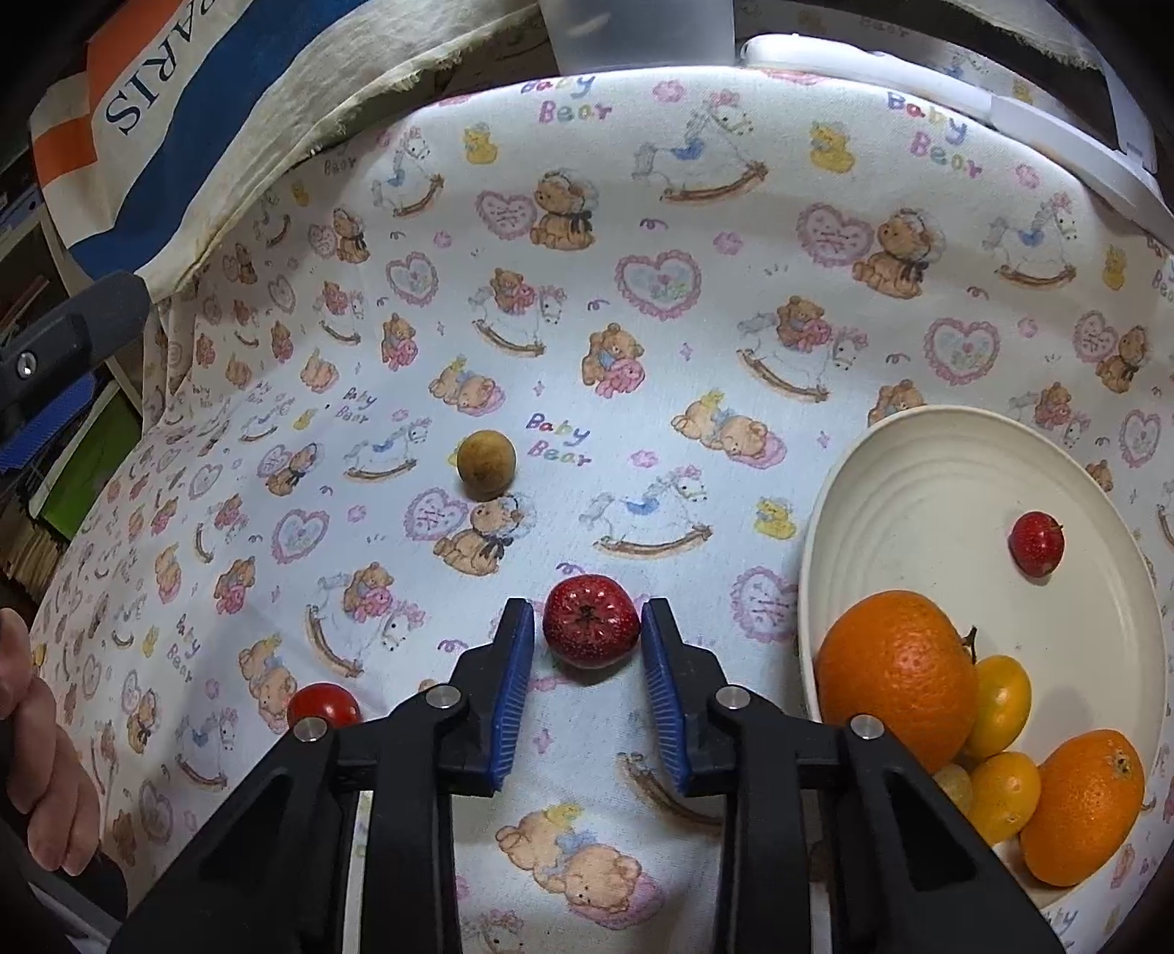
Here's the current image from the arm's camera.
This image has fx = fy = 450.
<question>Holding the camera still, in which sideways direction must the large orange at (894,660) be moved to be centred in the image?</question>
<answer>left</answer>
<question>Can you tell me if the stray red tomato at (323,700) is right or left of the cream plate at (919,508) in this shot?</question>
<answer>left</answer>
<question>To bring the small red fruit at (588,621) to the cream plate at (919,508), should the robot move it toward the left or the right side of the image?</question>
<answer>right</answer>
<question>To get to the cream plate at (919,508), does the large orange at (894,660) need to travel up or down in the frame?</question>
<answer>up</answer>
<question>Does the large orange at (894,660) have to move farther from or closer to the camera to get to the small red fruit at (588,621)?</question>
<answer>farther</answer>
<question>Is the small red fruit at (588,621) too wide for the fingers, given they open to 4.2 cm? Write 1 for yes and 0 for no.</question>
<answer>0</answer>
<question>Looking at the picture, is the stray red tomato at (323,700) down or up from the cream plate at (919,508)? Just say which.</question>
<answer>down</answer>
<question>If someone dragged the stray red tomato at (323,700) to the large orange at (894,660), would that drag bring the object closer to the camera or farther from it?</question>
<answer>closer</answer>
